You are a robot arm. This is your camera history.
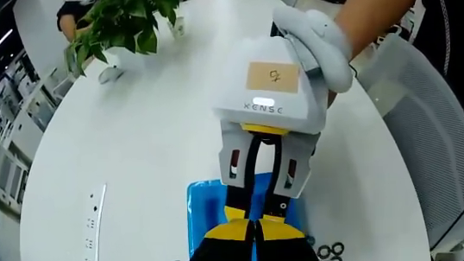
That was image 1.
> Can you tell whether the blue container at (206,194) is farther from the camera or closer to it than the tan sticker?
farther
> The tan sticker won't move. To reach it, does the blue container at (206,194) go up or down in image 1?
up
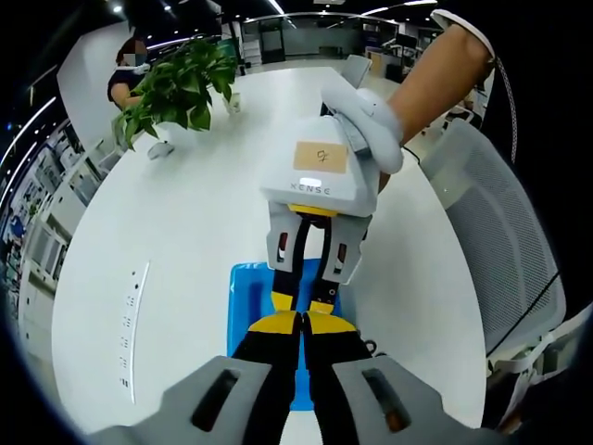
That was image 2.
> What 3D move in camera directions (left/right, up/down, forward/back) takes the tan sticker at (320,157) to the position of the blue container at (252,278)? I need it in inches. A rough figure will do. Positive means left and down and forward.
(3, 4, 6)
